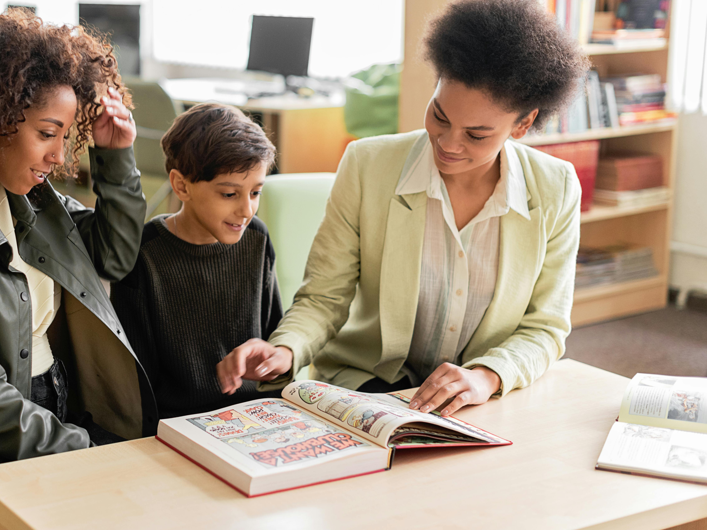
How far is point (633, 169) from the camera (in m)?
3.838
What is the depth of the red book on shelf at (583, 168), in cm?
362.5
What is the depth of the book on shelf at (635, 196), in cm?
381.1
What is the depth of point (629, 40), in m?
3.643
